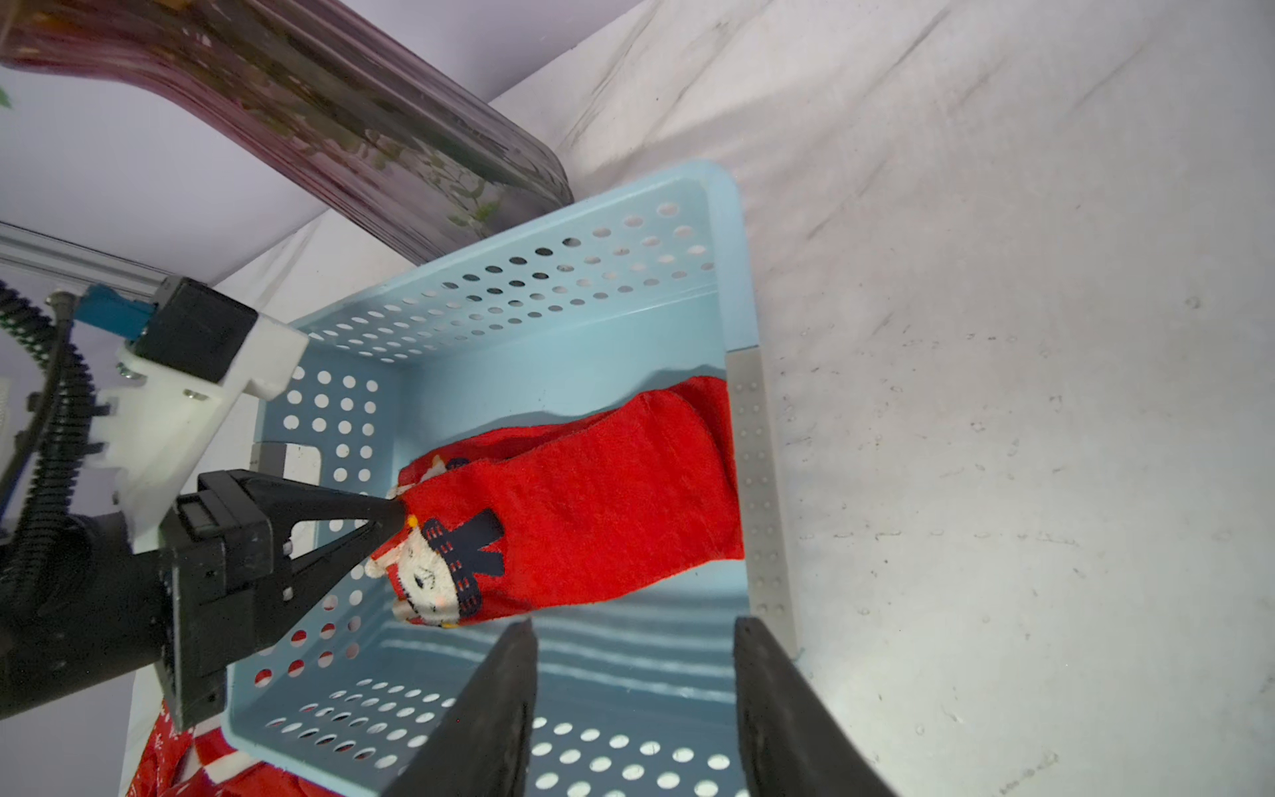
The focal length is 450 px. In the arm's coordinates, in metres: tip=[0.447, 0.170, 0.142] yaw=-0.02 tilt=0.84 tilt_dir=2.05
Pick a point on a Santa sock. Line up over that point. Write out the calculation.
Santa sock: at (551, 516)
Going straight down, the gripper lands at: (762, 574)
Error right in the picture ~ -0.108 m
Error up in the picture ~ 0.023 m
Picture right, in the arm's axes = (cos(yaw), sin(yaw)) = (cos(-0.02), sin(-0.02)) = (1.000, -0.020)
Picture up, in the arm's axes = (-sin(yaw), cos(yaw)) = (0.020, 1.000)
Move = error right * picture right + error up * picture up = -0.108 * (1.000, -0.020) + 0.023 * (0.020, 1.000) = (-0.108, 0.025) m
New position = tip + move = (0.447, 0.170) + (-0.108, 0.025) = (0.339, 0.195) m
Length of the move = sqrt((-0.108)**2 + 0.025**2) = 0.111 m
Lined up already (within 0.02 m)? 0.111 >= 0.02, so no
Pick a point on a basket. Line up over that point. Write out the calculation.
Basket: at (595, 305)
Going straight down, the gripper lands at: (762, 574)
Error right in the picture ~ -0.078 m
Error up in the picture ~ 0.128 m
Picture right, in the arm's axes = (cos(yaw), sin(yaw)) = (cos(-0.02), sin(-0.02)) = (1.000, -0.020)
Picture up, in the arm's axes = (-sin(yaw), cos(yaw)) = (0.020, 1.000)
Move = error right * picture right + error up * picture up = -0.078 * (1.000, -0.020) + 0.128 * (0.020, 1.000) = (-0.075, 0.130) m
New position = tip + move = (0.447, 0.170) + (-0.075, 0.130) = (0.372, 0.300) m
Length of the move = sqrt((-0.075)**2 + 0.130**2) = 0.150 m
Lined up already (within 0.02 m)? 0.150 >= 0.02, so no
